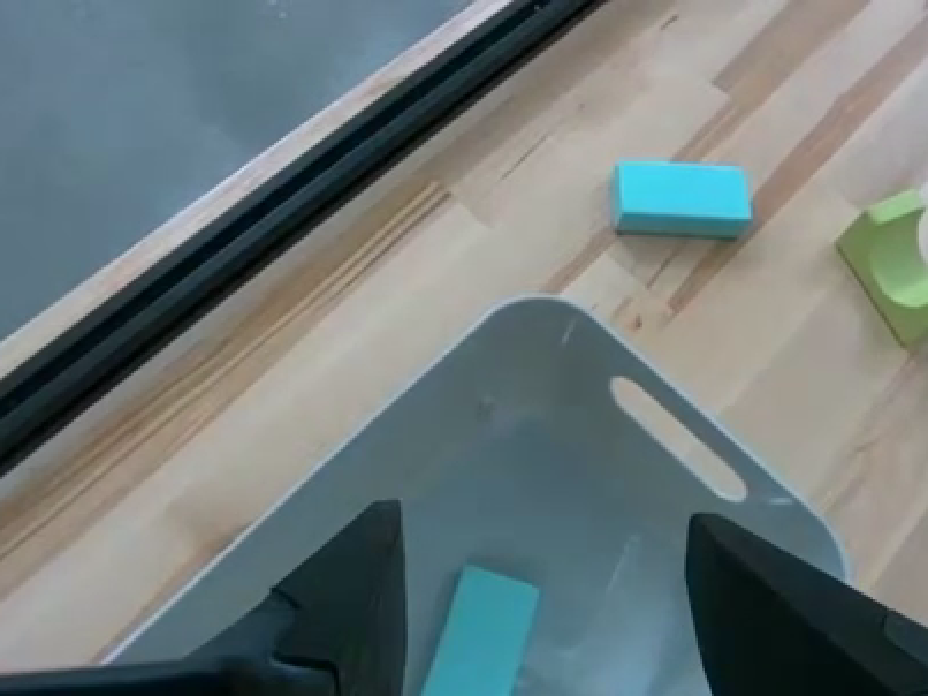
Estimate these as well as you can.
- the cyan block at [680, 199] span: 0.063 meters
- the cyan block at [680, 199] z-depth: 0.336 meters
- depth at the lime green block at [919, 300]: 0.328 meters
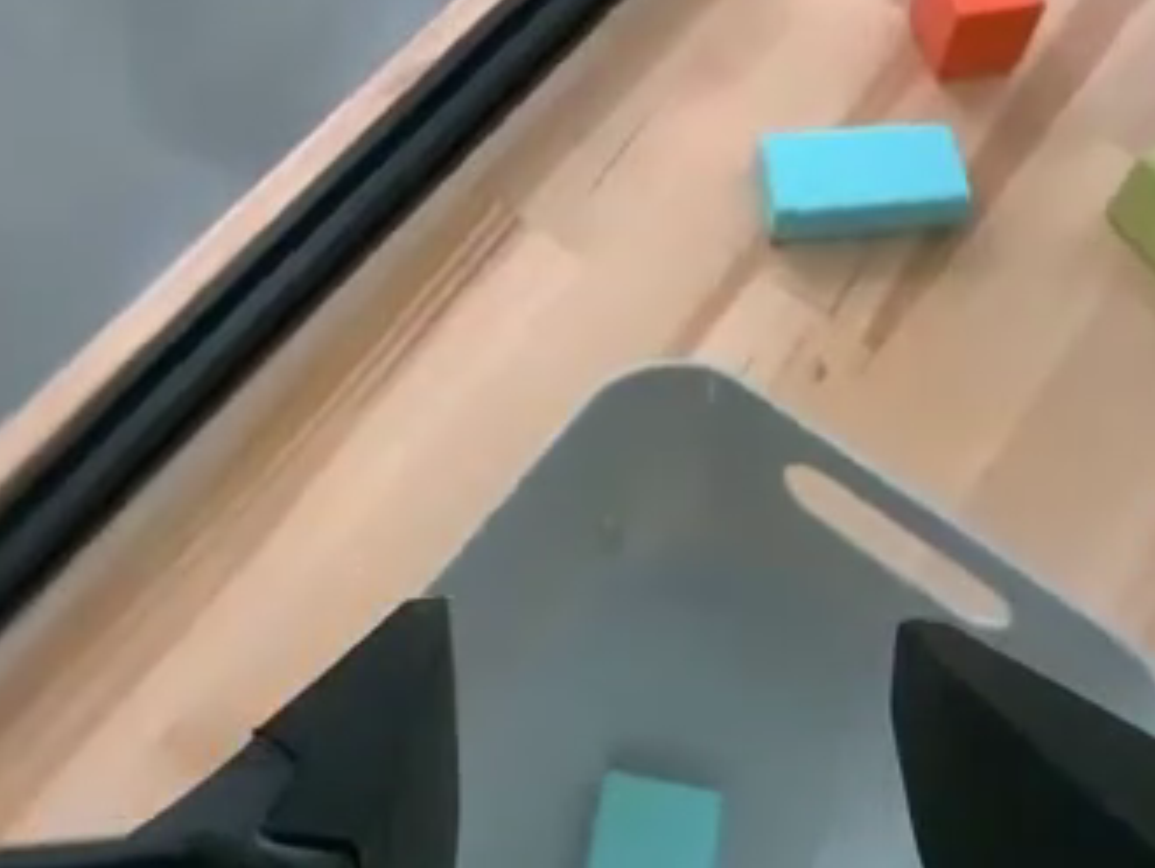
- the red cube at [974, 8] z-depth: 0.350 meters
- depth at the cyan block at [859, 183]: 0.340 meters
